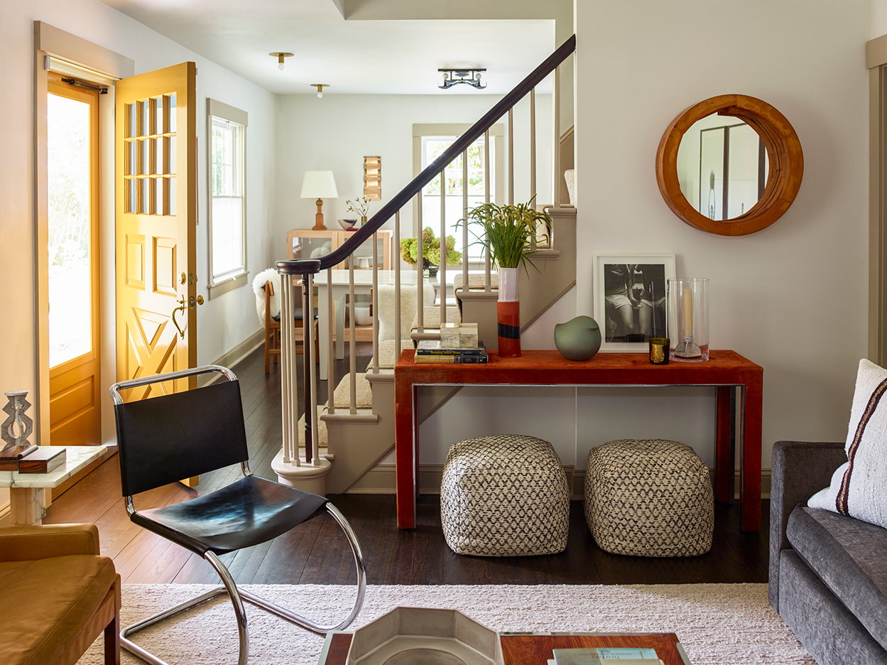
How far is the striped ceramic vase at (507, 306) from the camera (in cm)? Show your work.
Endpoints: (507, 267), (509, 357)
Physical size ≈ 37.7 cm
Size in pixels = √((509 - 507)² + (357 - 267)²) = 90 px
Focal length ≈ 750 px
Distance from the camera = focal length × physical size / size in pixels = 750 × 37.7 / 90 = 314.2 cm
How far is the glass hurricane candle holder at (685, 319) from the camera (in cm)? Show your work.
Endpoints: (686, 278), (686, 359)
Physical size ≈ 32.9 cm
Size in pixels = 359 - 278 = 81 px
Distance from the camera = focal length × physical size / size in pixels = 750 × 32.9 / 81 = 304.6 cm
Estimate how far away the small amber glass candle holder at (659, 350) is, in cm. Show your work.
Endpoints: (659, 337), (659, 364)
Physical size ≈ 10.8 cm
Size in pixels = 364 - 337 = 27 px
Distance from the camera = focal length × physical size / size in pixels = 750 × 10.8 / 27 = 300.0 cm
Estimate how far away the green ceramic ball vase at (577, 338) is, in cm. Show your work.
Endpoints: (554, 337), (601, 337)
Physical size ≈ 19.2 cm
Size in pixels = 601 - 554 = 47 px
Distance from the camera = focal length × physical size / size in pixels = 750 × 19.2 / 47 = 306.4 cm
